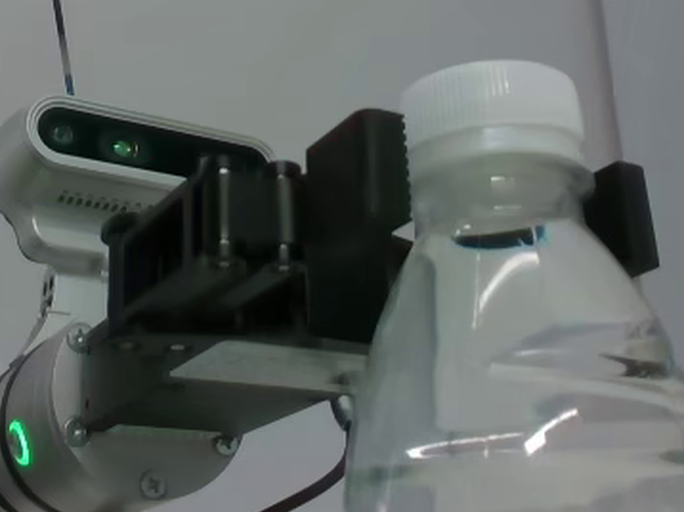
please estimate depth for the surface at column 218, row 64 ~0.727 m
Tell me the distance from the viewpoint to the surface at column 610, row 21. ~0.780 m
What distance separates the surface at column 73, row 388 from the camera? ~0.288 m
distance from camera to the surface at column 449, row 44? ~0.765 m
